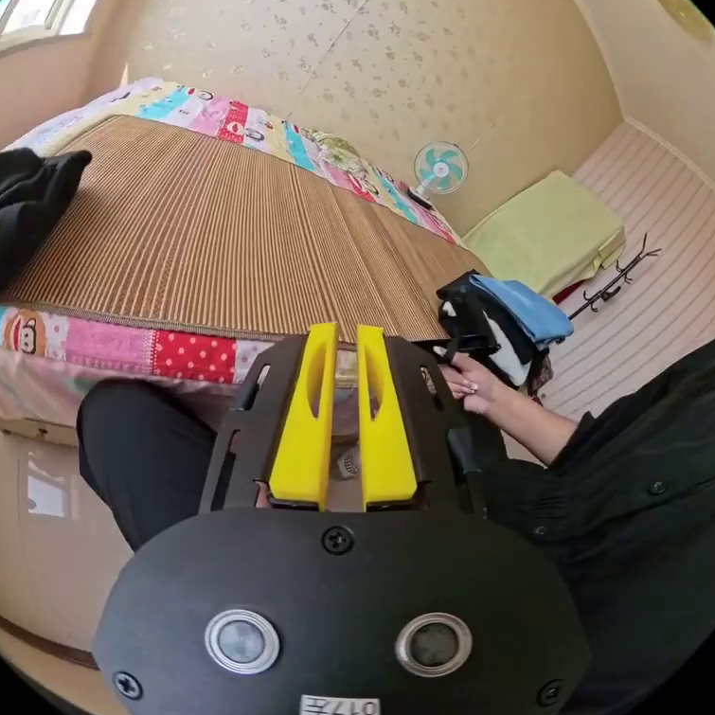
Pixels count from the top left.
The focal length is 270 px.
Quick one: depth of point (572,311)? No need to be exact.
I'd estimate 210 cm.

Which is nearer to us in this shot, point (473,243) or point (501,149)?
Point (501,149), I think.

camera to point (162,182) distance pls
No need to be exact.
About 41 cm.

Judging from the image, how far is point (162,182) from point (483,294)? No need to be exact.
Close to 87 cm.

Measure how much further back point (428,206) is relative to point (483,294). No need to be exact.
96 cm behind.

